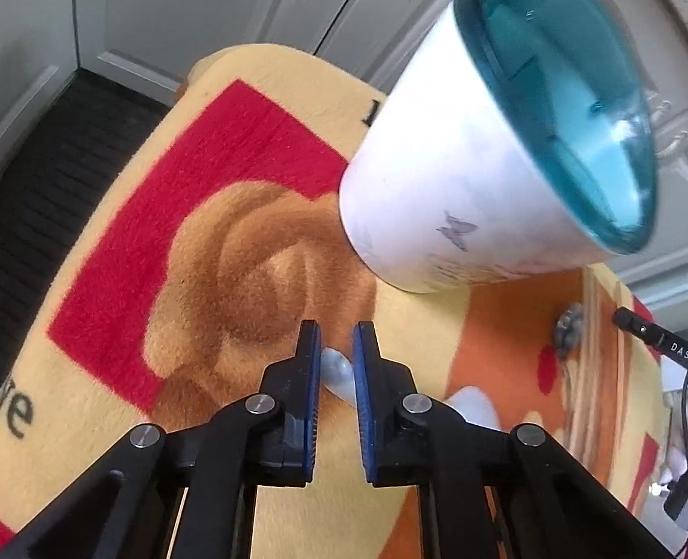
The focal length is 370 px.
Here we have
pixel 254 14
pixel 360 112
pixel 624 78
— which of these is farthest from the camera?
pixel 254 14

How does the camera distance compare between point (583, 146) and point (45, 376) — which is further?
point (583, 146)

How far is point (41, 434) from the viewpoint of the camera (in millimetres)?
100

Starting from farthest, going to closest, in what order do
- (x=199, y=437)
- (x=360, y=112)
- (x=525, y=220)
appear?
(x=360, y=112), (x=525, y=220), (x=199, y=437)

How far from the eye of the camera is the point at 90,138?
557mm

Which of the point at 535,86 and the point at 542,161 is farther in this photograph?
the point at 535,86

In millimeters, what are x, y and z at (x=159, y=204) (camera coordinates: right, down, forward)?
(-80, -31, 146)

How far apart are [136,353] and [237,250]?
6.2cm

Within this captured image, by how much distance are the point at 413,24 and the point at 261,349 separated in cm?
42.0

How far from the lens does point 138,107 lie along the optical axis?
0.616 m

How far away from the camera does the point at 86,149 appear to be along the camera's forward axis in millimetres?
551

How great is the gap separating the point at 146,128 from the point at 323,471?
2.337ft

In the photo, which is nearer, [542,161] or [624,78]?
[542,161]

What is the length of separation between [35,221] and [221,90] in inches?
22.45

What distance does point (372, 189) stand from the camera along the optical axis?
5.91 inches

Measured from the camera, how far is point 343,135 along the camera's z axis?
0.200 metres

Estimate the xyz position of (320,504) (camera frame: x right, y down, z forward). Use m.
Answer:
(-0.010, 0.101, 0.145)

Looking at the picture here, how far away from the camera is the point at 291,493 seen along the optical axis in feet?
0.463

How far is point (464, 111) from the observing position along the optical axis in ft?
0.296

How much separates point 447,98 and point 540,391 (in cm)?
21.2

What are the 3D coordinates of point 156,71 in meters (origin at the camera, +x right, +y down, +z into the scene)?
(-0.339, -0.367, 0.532)

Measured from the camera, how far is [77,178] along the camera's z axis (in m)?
0.537

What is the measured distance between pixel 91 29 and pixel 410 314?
2.342 ft
